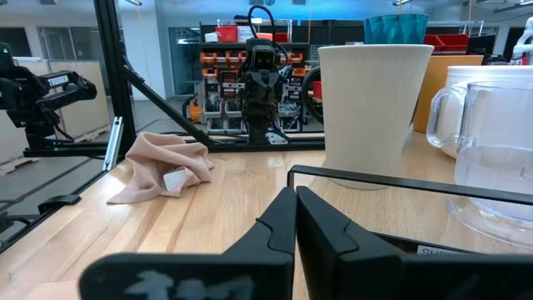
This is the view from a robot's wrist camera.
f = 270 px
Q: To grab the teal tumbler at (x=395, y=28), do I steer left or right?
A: right
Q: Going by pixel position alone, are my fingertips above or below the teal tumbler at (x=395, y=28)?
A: below
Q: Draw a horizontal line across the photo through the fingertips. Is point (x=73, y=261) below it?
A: yes
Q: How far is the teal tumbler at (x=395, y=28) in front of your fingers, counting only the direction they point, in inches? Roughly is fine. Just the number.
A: 12
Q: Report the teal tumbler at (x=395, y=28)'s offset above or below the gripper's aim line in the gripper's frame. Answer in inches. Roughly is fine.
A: 3 up
